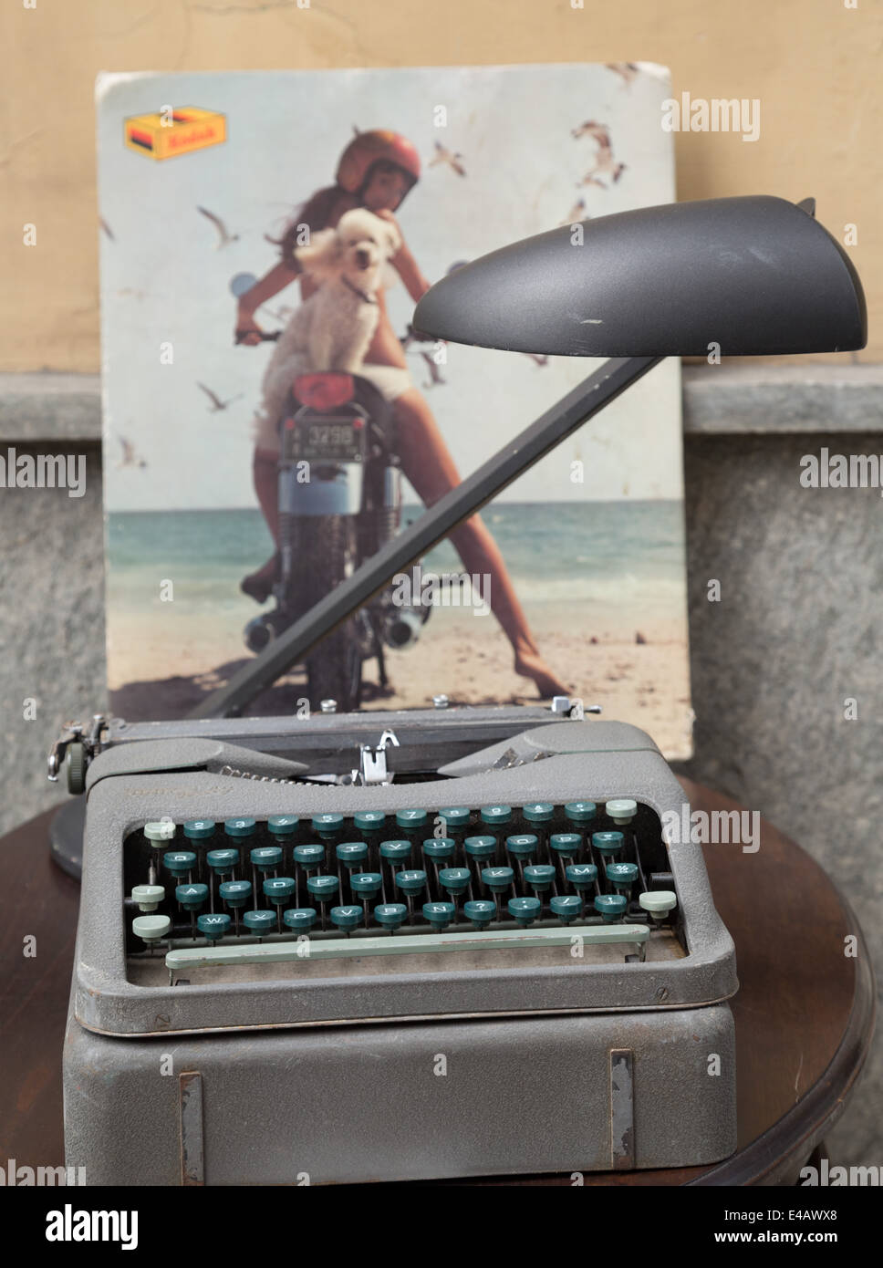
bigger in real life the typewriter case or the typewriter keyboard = typewriter case
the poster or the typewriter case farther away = poster
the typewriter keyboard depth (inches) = 35
